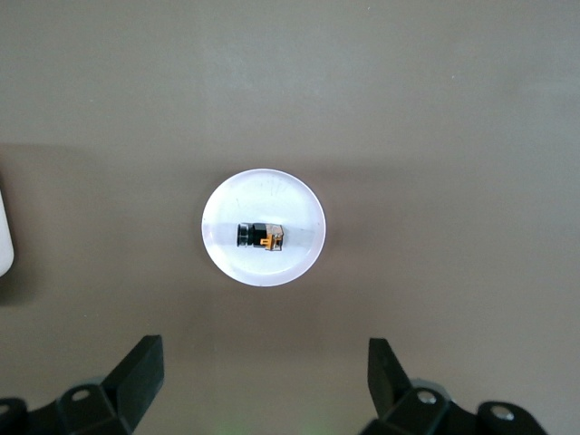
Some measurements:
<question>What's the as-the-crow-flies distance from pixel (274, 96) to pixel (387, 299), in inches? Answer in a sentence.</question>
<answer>I'd say 14 inches.</answer>
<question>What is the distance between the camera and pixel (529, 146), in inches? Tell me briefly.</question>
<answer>Approximately 20 inches.</answer>
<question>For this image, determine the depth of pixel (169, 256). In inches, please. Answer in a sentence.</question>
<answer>The depth is 22 inches.</answer>
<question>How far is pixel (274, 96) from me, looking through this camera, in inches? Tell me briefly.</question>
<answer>Roughly 19 inches from the viewpoint.</answer>
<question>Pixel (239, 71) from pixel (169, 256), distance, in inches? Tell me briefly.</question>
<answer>About 12 inches, straight-line.</answer>
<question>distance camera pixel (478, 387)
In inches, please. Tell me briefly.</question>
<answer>25 inches, roughly.</answer>
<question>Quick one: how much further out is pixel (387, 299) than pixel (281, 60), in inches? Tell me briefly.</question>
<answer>Close to 4 inches.</answer>
